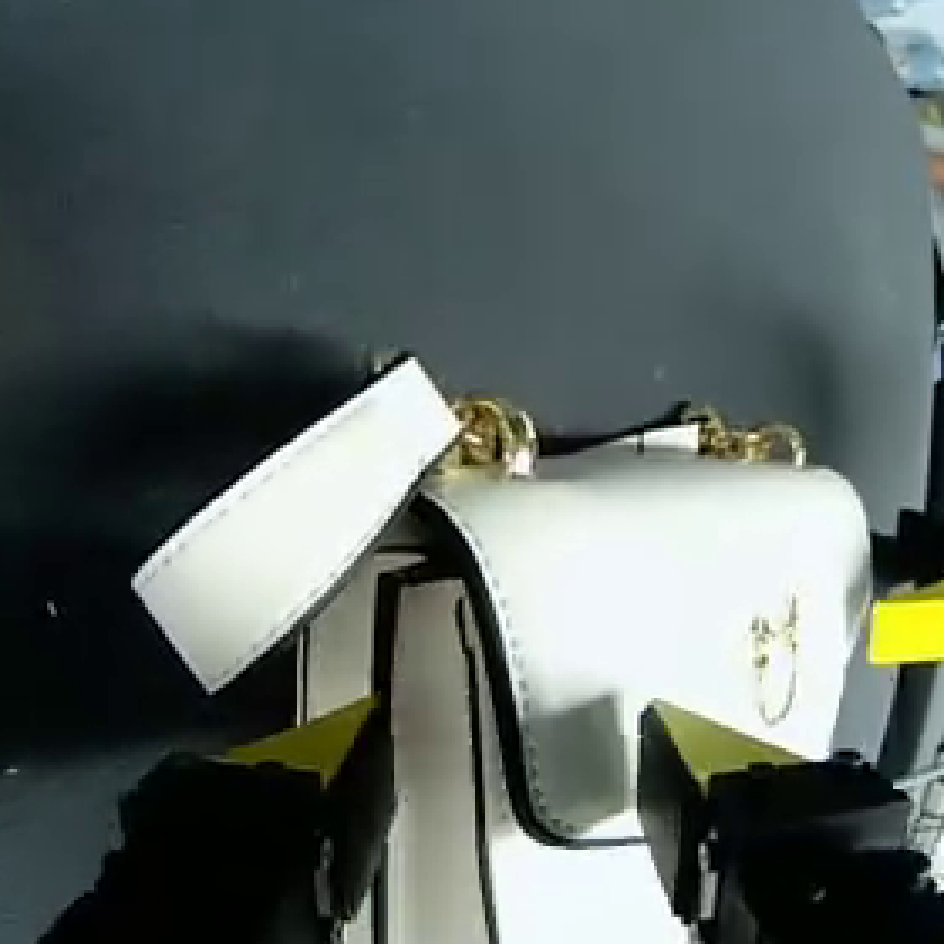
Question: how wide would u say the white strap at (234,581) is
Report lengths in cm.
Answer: 1.8 centimetres

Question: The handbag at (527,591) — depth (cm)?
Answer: 10.1 centimetres

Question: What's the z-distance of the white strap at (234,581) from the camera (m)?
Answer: 0.084 metres

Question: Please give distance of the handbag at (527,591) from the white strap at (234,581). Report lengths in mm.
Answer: 41 millimetres

